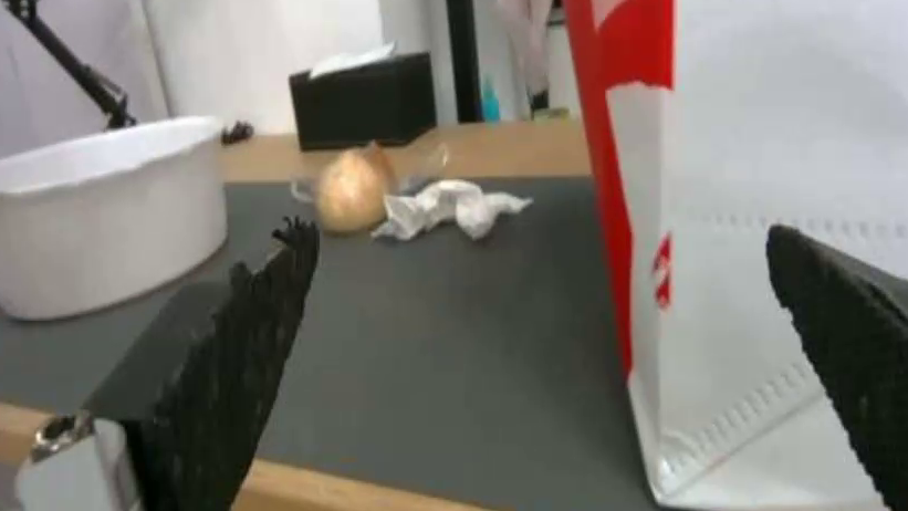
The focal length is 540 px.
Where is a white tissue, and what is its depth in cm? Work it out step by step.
Pixel: (460, 200)
Edges: (386, 211), (523, 209)
Size in pixels = √((523 − 386)² + (211 − 209)²) = 137 px
Real size ≈ 13.3 cm
Distance = focal length × real size ÷ size in pixels = 540 × 13.3 ÷ 137 = 52.4 cm
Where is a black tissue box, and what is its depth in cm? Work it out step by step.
Pixel: (383, 101)
Edges: (296, 117), (433, 94)
Size in pixels = √((433 − 296)² + (117 − 94)²) = 139 px
Real size ≈ 23.3 cm
Distance = focal length × real size ÷ size in pixels = 540 × 23.3 ÷ 139 = 90.5 cm
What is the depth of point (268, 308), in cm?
9.9
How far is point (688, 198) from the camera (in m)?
0.20
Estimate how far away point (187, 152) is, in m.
0.49
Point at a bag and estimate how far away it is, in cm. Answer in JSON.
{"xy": [799, 27], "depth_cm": 17.3}
